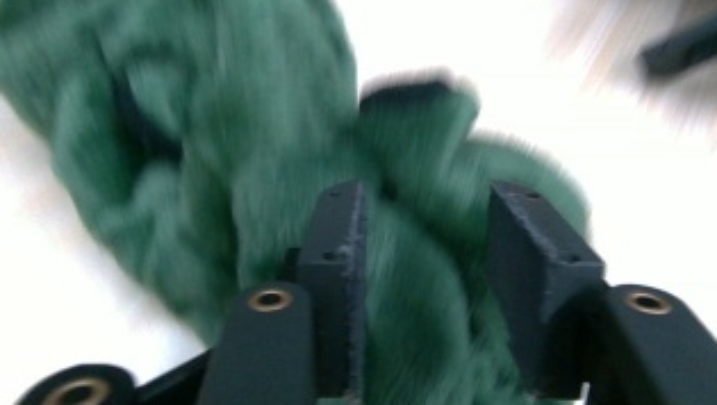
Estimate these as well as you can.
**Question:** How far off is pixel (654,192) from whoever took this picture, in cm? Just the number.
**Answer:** 20.9

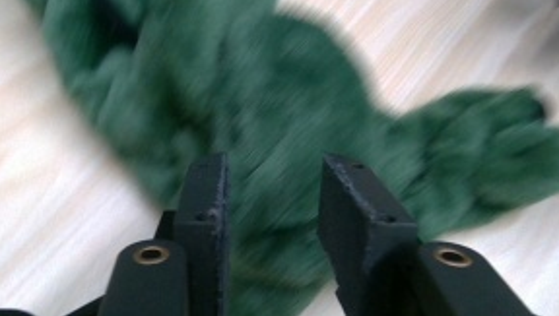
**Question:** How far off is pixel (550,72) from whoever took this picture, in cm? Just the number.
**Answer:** 25.5

